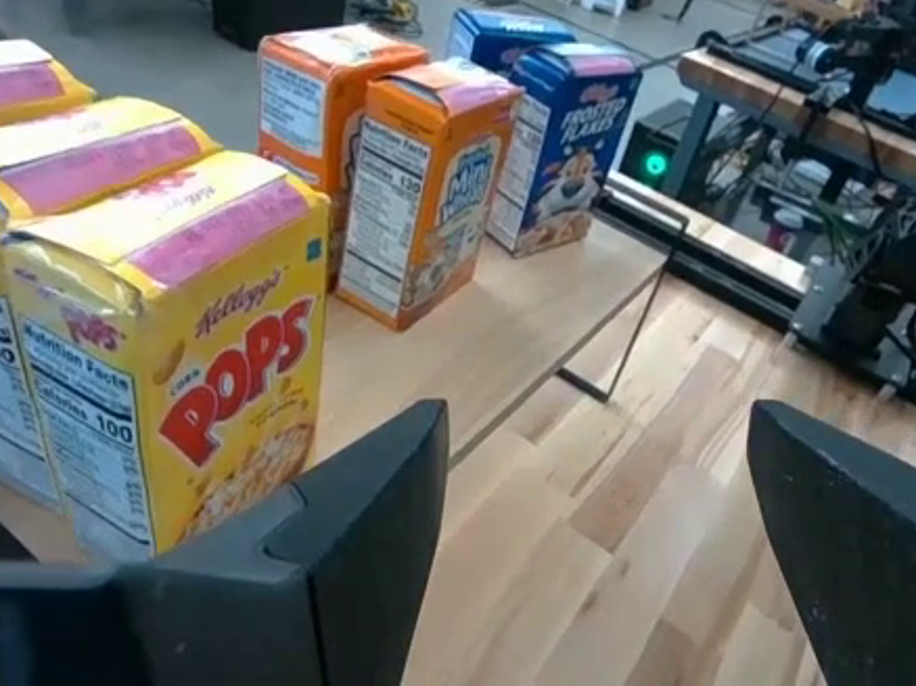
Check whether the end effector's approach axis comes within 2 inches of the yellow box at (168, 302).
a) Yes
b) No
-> b
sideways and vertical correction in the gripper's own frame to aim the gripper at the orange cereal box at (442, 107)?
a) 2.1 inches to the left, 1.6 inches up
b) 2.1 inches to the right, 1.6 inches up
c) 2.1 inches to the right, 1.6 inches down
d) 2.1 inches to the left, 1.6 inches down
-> a
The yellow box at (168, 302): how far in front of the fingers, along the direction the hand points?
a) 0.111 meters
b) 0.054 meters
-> b
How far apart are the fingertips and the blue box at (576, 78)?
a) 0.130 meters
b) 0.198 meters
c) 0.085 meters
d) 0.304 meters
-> d
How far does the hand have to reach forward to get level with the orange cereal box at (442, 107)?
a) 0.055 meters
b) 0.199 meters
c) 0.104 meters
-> b
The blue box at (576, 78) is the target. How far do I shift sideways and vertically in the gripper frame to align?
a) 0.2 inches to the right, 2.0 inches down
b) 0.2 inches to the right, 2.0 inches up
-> b
